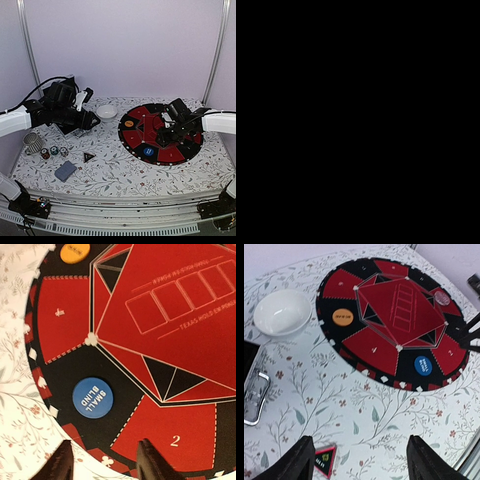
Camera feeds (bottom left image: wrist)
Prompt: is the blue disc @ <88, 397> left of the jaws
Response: yes

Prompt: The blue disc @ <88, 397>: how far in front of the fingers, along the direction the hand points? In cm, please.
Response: 9.5

